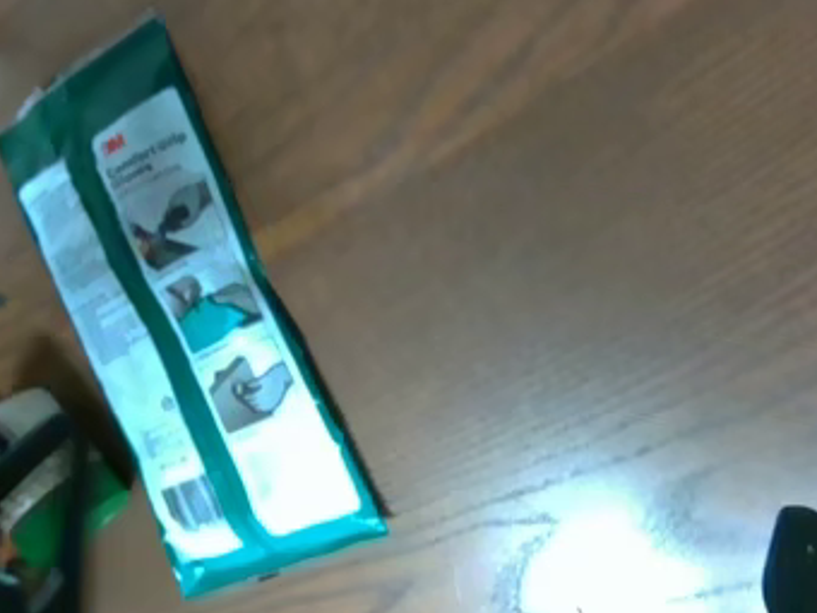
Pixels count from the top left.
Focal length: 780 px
Input: Give the true size of the pale green packet at pixel 200,364 along its longest axis.
Output: 30.3 centimeters
Input: How far from the camera would you say the pale green packet at pixel 200,364 is?
Output: 42.3 centimeters
